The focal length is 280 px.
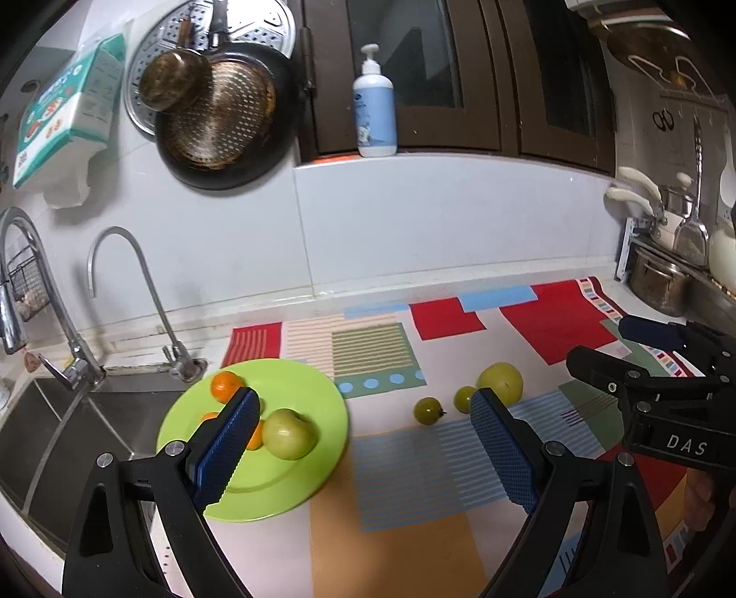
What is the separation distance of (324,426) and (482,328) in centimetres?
27.4

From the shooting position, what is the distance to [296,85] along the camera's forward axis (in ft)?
0.920

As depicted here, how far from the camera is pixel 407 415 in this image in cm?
28.4

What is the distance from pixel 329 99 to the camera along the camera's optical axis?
359 mm

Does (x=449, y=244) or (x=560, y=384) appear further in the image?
(x=449, y=244)

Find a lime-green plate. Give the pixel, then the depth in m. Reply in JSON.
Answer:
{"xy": [304, 479], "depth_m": 0.212}

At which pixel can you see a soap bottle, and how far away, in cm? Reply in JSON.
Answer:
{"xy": [375, 108], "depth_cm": 32.7}

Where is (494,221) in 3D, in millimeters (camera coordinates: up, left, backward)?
(156, -222, -428)

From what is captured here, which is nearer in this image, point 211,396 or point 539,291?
point 211,396

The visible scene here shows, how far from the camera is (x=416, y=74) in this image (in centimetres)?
35.7

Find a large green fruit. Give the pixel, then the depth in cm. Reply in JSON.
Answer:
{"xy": [500, 383], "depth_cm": 25.6}

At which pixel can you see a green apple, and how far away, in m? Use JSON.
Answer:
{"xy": [289, 434], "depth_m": 0.224}

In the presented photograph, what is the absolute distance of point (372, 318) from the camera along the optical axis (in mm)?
443

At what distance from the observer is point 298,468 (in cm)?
22.6

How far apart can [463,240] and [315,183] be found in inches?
10.03

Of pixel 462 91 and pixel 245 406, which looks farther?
pixel 462 91

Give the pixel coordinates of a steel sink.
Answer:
(55, 442)

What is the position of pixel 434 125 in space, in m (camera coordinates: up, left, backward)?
(0.323, -0.120, -0.399)

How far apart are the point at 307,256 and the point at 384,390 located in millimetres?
233

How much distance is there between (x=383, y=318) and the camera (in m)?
0.441

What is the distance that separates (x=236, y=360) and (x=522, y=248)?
1.715 feet

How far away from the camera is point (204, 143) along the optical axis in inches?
10.86
